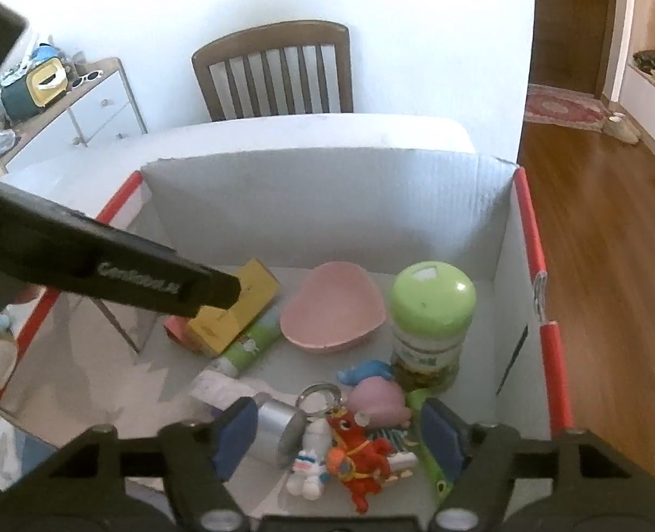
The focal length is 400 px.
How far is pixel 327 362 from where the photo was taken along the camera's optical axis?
26.7 cm

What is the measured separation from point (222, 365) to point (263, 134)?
1.198ft

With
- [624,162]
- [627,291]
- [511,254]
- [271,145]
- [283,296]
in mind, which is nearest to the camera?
[511,254]

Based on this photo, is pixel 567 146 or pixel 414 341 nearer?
pixel 414 341

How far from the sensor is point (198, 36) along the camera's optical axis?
1.055 metres

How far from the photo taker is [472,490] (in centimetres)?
6.0

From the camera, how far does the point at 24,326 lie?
0.187 m

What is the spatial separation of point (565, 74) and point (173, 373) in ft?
9.798

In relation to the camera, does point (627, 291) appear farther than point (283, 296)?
Yes

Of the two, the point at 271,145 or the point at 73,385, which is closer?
the point at 73,385

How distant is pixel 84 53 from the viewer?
1.085 m

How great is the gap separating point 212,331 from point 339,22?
41.58 inches

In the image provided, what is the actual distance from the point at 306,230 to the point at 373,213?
5.4 cm

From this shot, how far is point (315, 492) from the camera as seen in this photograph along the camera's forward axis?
0.624 feet

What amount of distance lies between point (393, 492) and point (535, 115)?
2.436 metres

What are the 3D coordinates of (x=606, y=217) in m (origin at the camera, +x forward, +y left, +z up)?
(1.422, -1.201, 0.247)

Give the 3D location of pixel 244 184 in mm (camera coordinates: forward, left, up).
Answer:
(286, 61, 61)

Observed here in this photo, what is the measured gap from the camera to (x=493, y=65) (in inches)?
39.78

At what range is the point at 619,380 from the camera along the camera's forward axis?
3.055ft

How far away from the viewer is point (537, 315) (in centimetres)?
16.1

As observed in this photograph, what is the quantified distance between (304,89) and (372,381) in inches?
44.07

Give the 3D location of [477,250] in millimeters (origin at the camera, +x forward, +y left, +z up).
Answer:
(280, -109, 13)

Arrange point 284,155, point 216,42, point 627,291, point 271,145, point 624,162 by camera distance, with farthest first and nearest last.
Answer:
point 624,162 → point 627,291 → point 216,42 → point 271,145 → point 284,155
